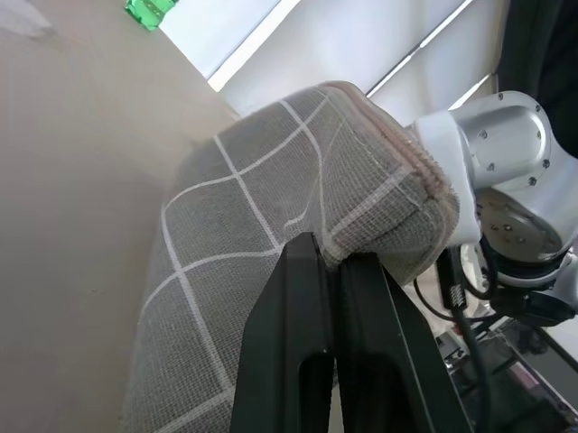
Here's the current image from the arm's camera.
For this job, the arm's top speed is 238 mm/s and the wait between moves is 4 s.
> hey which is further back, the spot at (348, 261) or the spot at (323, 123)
the spot at (323, 123)
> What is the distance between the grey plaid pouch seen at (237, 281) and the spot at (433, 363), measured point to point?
approx. 6.6 cm
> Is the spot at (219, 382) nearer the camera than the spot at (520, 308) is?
yep
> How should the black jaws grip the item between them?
Gently but securely, pinching a fold
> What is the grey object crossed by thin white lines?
It is a soft plaid fabric item that looks like a pouch.
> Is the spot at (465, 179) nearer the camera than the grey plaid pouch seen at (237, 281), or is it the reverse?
the grey plaid pouch seen at (237, 281)
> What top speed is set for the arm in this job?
238 mm/s
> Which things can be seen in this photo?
A grey plaid pouch, black gripper fingers, a small green object, a pale tabletop, and white robot arm parts with cables are in view.
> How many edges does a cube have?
Twelve
